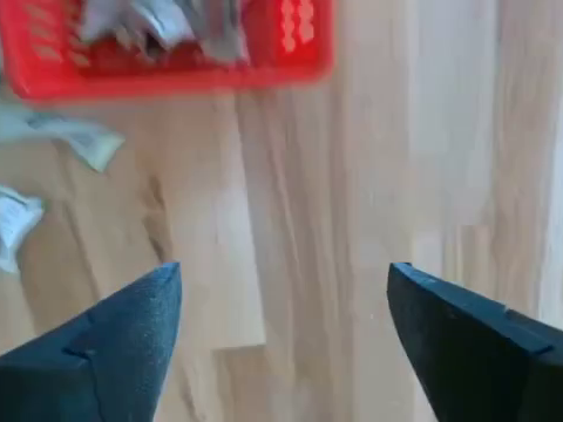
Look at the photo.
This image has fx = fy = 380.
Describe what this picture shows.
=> Two dark gripper fingers are over a light wooden surface, with a red plastic basket holding some items at the top and a couple of pale packets lying at the left.
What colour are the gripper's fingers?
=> Dark blue-grey, almost black
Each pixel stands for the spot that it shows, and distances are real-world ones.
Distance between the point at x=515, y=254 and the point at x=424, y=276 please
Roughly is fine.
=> ~7 inches
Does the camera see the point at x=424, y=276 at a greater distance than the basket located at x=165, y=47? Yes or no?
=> No
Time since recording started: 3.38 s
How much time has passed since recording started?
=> 3.38 seconds have passed since recording started.
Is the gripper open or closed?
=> The gripper is open.
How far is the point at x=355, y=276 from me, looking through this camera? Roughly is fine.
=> Its depth is about 9 inches.
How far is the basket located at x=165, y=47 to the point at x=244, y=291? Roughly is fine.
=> Estimated: 5 inches.
